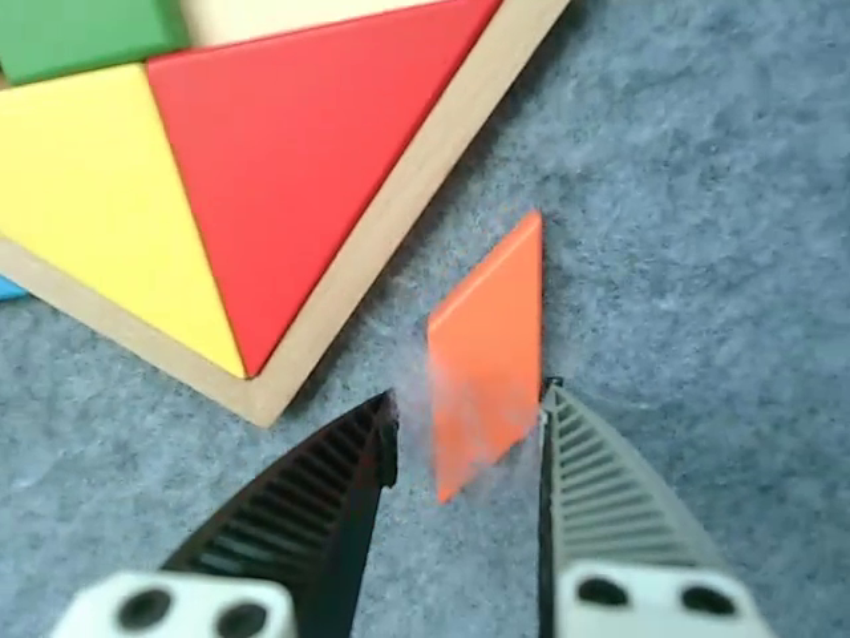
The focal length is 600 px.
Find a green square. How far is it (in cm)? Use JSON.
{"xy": [51, 39], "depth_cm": 11.2}
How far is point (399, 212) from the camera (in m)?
0.122
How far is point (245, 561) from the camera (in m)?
0.083
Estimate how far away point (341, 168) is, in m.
0.119
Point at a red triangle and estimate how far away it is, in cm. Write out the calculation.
Location: (290, 126)
Edges: (174, 56), (377, 189)
Apparent span = sqrt((377 - 174)^2 + (189 - 56)^2) = 243 px
Physical span ≈ 4.5 cm
Depth = focal length * physical span / apparent span = 600 * 4.5 / 243 = 11.1 cm
